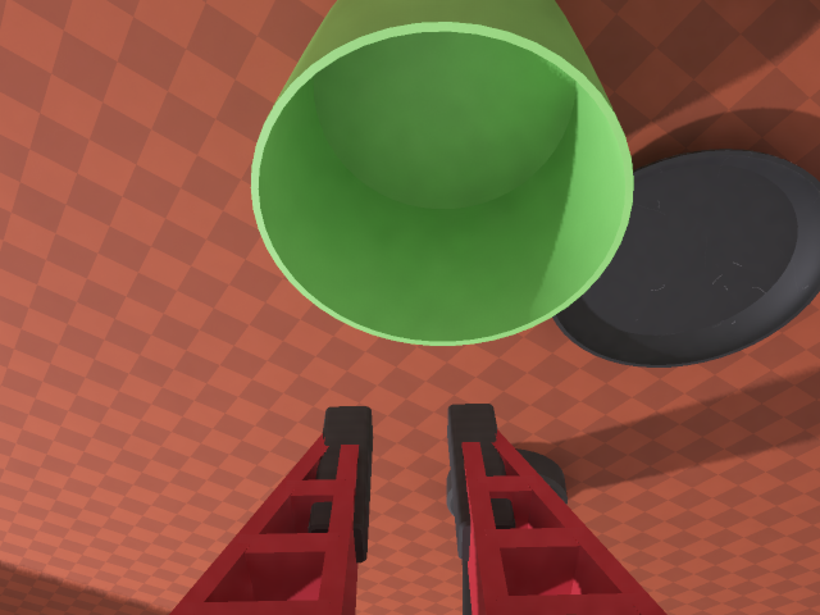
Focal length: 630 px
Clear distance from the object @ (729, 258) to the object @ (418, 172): 2.0 cm
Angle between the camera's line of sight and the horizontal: 47°
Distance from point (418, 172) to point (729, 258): 16.7 cm
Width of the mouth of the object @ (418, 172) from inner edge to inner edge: 12.2 cm
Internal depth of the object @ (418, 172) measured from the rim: 8.9 cm
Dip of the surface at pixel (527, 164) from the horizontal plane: 0°
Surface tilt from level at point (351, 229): 87°
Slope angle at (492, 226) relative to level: 87°
